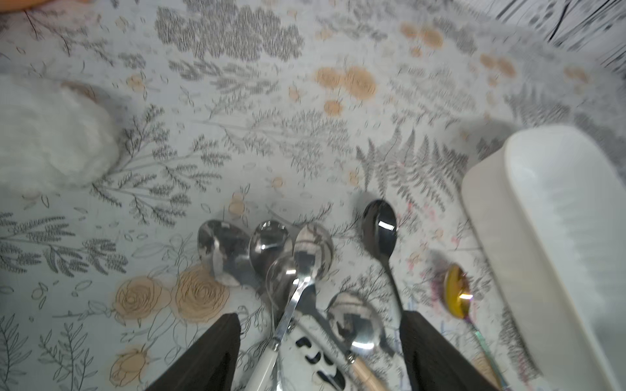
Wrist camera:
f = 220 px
Query: The spoon at [457, 294], relative to the gripper: left side or right side?
Result: right
Query: From the fingertips, how far forward (along the gripper axis) is the spoon at [457, 294], in cm? Just the number.
Result: 7.9
